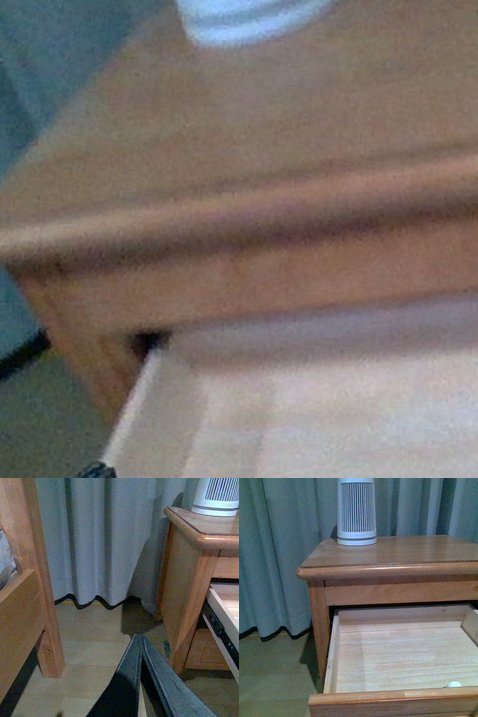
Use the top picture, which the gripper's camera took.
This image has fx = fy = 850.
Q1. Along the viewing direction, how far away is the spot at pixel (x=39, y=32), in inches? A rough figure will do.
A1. 38

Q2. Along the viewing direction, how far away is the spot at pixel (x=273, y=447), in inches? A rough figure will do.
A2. 19

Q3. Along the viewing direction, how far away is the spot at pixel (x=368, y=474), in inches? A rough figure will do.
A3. 18

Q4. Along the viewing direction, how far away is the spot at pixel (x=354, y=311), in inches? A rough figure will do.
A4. 19

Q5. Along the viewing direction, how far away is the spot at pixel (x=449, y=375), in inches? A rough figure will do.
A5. 19

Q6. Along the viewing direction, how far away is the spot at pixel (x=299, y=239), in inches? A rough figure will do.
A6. 18

